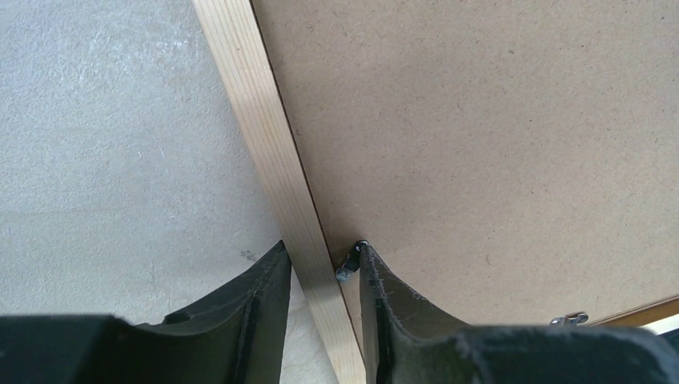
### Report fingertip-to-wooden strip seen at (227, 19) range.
3.7 in.

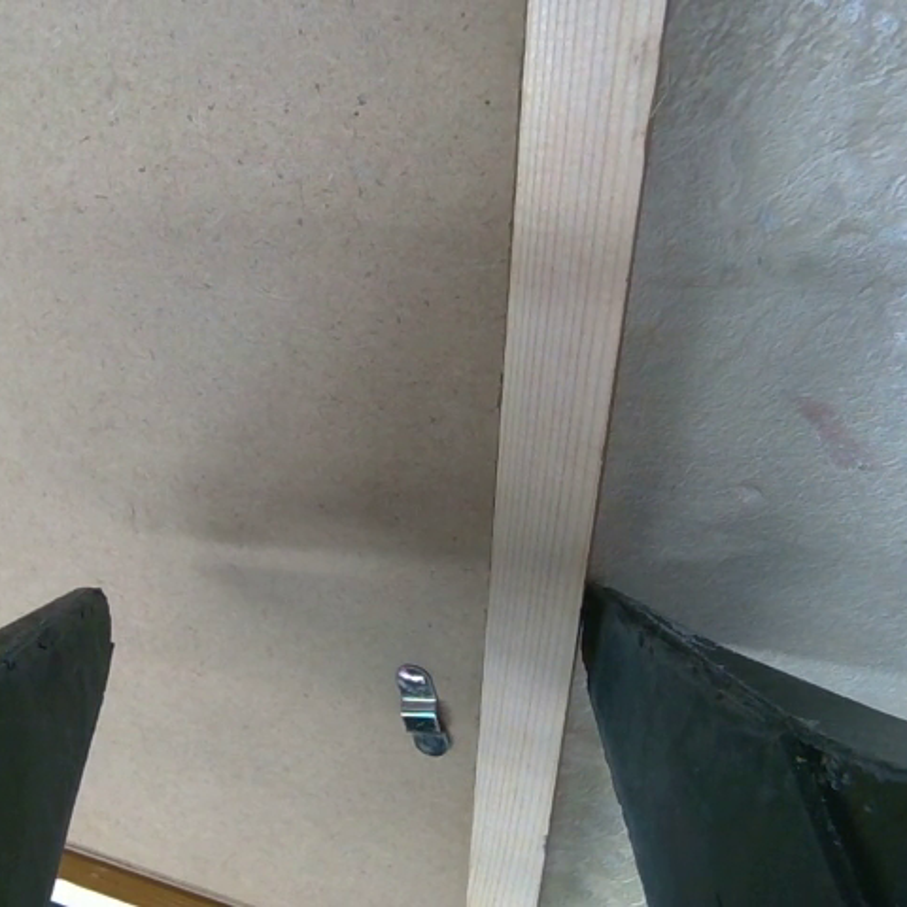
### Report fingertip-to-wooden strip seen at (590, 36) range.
3.8 in.

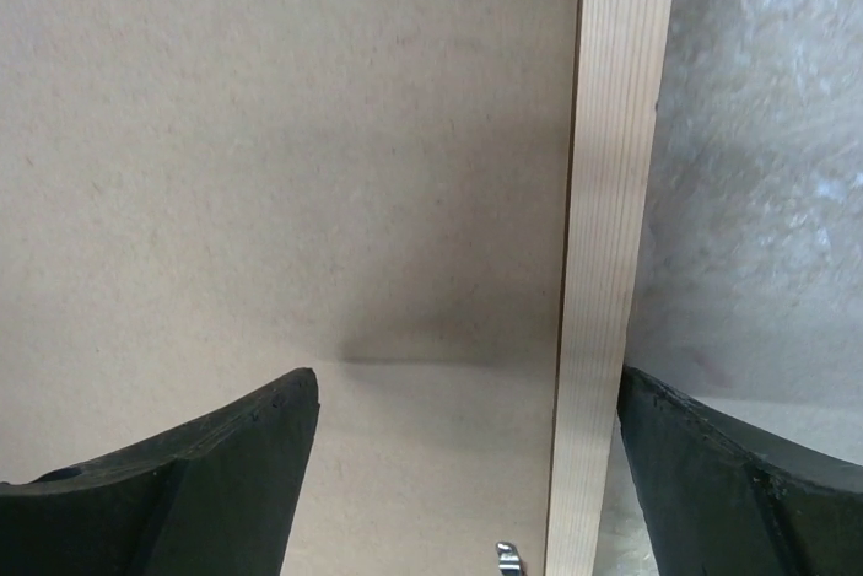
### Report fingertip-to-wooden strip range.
3.8 in.

